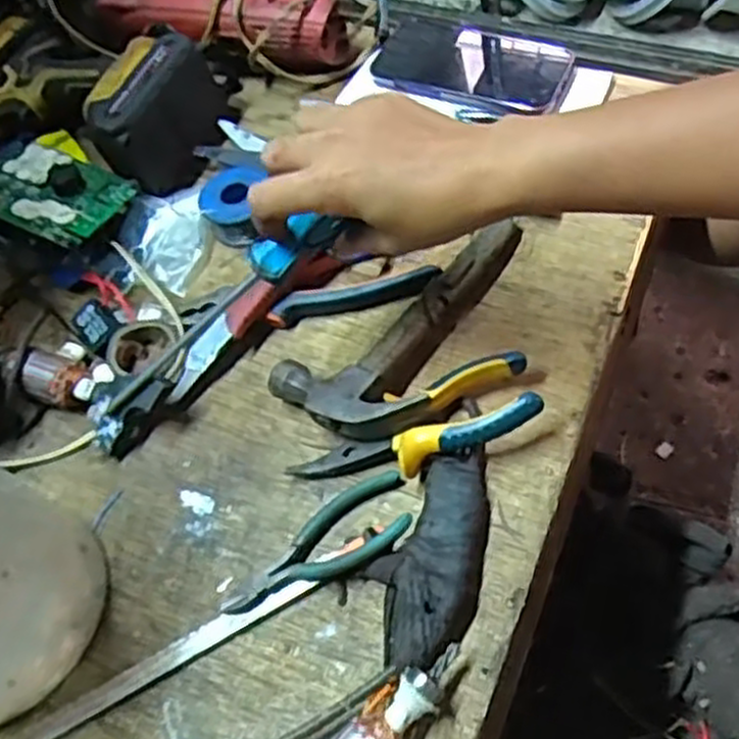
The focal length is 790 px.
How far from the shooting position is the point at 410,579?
1.471 feet

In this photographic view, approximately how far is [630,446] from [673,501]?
0.07 metres

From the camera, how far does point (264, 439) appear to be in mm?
541

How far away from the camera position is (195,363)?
0.56 meters

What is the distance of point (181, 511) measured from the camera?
52.9cm

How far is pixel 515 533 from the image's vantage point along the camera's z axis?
0.47 metres

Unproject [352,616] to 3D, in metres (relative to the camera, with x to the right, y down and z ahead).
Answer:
(-0.004, 0.139, 0.474)

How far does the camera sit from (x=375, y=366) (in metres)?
0.52

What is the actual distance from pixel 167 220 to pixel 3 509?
24.8cm

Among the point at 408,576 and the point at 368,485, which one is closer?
the point at 408,576

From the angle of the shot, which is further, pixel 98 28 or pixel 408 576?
pixel 98 28

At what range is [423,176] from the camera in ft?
1.30

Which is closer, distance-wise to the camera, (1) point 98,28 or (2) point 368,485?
(2) point 368,485

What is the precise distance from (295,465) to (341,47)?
0.38 meters

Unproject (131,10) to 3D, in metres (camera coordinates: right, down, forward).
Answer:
(-0.190, -0.300, 0.695)

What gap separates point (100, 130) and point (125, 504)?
0.26m

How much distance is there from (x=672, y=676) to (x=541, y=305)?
13.72 inches

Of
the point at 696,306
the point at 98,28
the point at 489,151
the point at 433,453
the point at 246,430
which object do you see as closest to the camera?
the point at 489,151

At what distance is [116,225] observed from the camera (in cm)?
62.9

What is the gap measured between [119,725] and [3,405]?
0.23 meters

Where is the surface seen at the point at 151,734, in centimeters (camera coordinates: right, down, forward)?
(-10.8, 19.2, 47.1)

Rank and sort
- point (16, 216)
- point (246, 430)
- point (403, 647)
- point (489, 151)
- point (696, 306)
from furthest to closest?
point (696, 306) → point (16, 216) → point (246, 430) → point (403, 647) → point (489, 151)

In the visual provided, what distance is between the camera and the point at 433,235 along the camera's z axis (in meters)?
0.41
